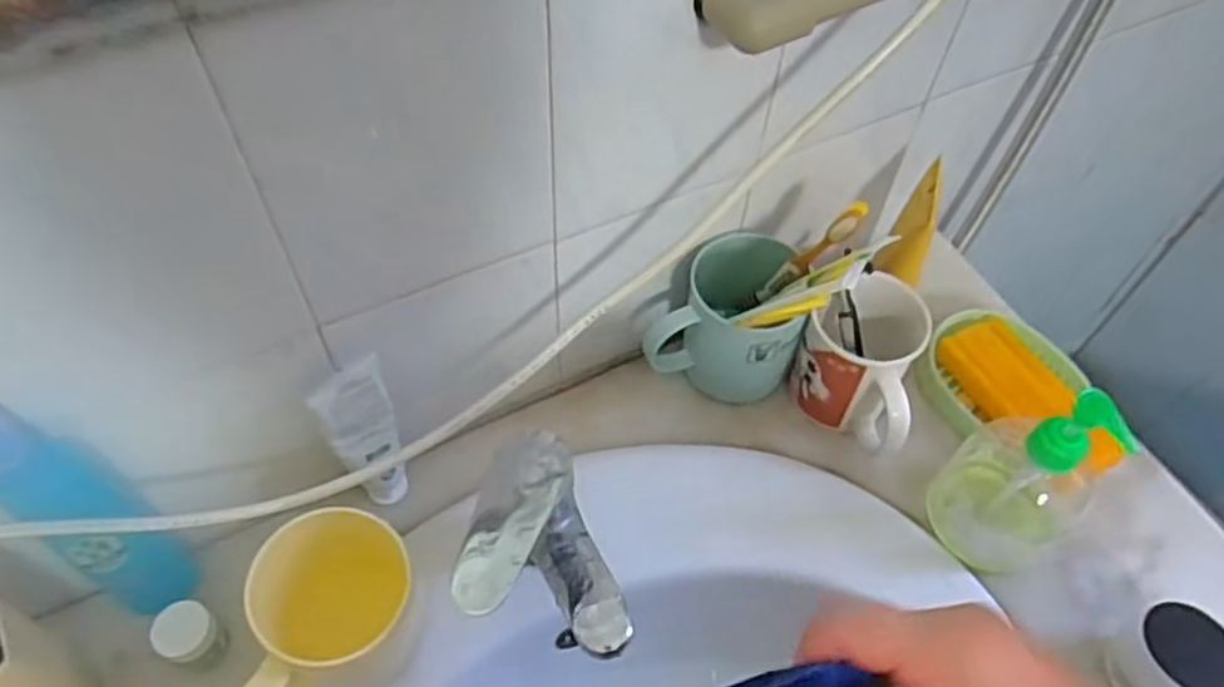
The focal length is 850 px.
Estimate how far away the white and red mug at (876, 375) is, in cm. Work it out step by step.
Edges: (889, 274), (841, 431)
Physical span: about 11.9 cm
Span in the image = sqrt((889 - 841)^2 + (431 - 274)^2) = 164 px
Distance from the camera = focal length * physical span / span in the image = 850 * 11.9 / 164 = 61.7 cm
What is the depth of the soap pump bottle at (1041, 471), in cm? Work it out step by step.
Edges: (949, 551), (1110, 398)
Physical span: about 14.3 cm
Span in the image = sqrt((1110 - 949)^2 + (551 - 398)^2) = 222 px
Distance from the camera = focal length * physical span / span in the image = 850 * 14.3 / 222 = 54.8 cm
